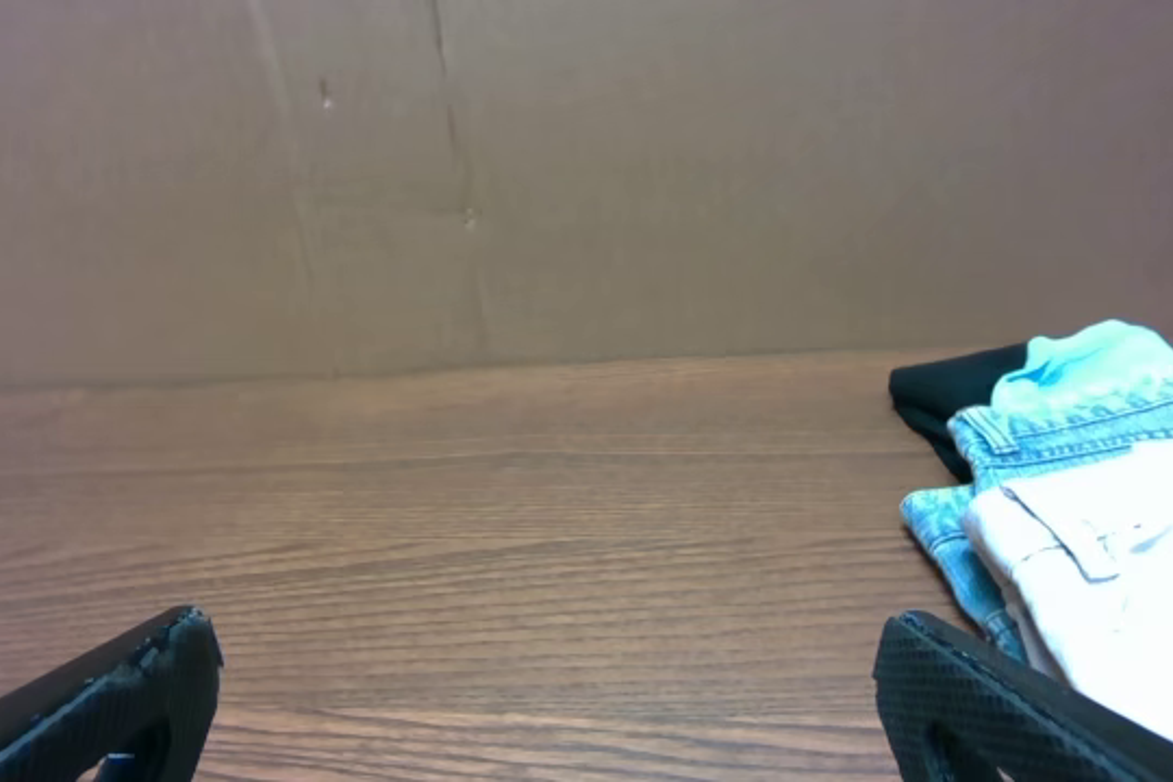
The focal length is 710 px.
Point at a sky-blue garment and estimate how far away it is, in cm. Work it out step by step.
Location: (1089, 359)
Endpoints: (1003, 378), (1164, 341)
Apparent span = √((1164 - 1003)² + (378 - 341)²) = 165 px
Real span ≈ 10.5 cm
Distance from the camera = focal length · real span / apparent span = 710 · 10.5 / 165 = 45.2 cm
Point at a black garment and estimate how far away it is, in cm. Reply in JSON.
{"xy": [939, 387], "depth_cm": 46.2}
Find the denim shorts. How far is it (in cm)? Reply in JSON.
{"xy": [1080, 426], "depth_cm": 36.4}
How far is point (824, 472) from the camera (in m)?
0.443
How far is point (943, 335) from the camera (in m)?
0.601
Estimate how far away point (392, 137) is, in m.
0.573
